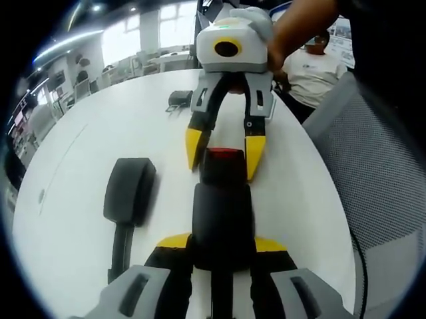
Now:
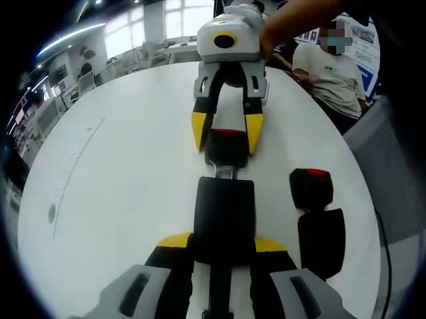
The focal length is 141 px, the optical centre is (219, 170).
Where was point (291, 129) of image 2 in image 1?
[228, 119]
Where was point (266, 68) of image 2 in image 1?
hidden
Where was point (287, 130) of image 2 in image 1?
[224, 120]
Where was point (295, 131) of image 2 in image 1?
[233, 121]
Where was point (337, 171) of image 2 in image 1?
[278, 154]
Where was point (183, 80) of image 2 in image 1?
[153, 88]
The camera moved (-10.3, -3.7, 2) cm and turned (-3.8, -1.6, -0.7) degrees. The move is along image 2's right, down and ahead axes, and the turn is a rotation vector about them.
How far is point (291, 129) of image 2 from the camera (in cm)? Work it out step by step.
In image 1: (228, 119)
Lens distortion: too large to triangulate
Estimated depth: about 22.0 cm
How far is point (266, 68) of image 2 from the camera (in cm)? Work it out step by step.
In image 1: hidden, so can't triangulate
Estimated depth: about 46.7 cm
